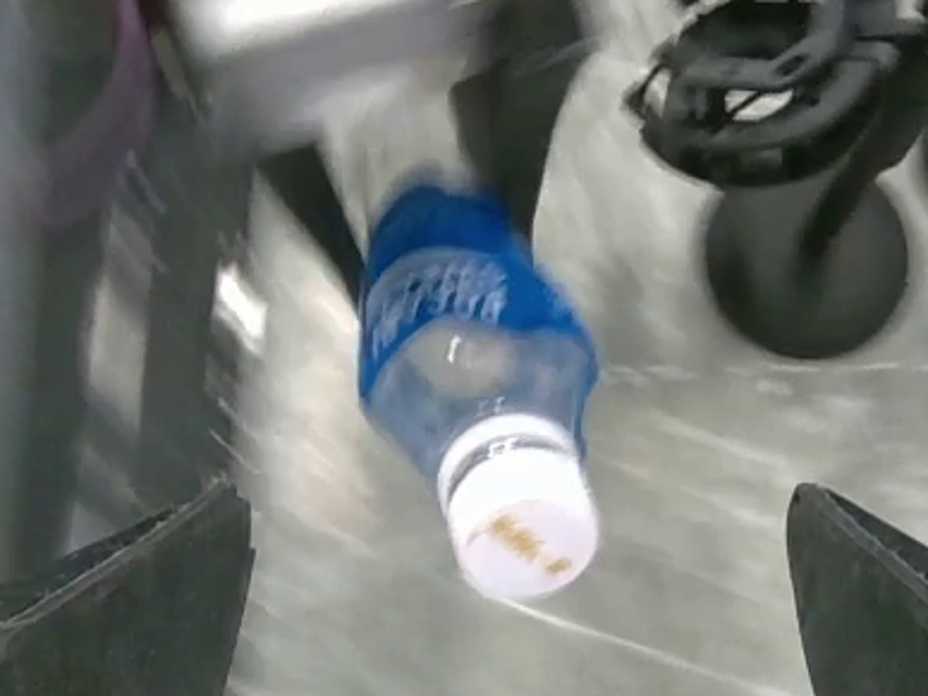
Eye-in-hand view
Which object has the smaller distance to the gripper's fingertips, the Pocari Sweat bottle or the white cap seen at (x=520, y=515)?
(A) the white cap
(B) the Pocari Sweat bottle
-> (A) the white cap
From the camera's view, to reach the white cap seen at (x=520, y=515), which way must the black microphone holder seen at (x=807, y=252) travel horizontally?
(A) right
(B) left
-> (B) left
To get the Pocari Sweat bottle to the black microphone holder seen at (x=807, y=252), which way does it have to go in the frame: down or up?
(A) up
(B) down
-> (A) up
To reach where the black microphone holder seen at (x=807, y=252) sits, must the Pocari Sweat bottle move closer to the camera or farther from the camera?
(A) closer
(B) farther
-> (B) farther
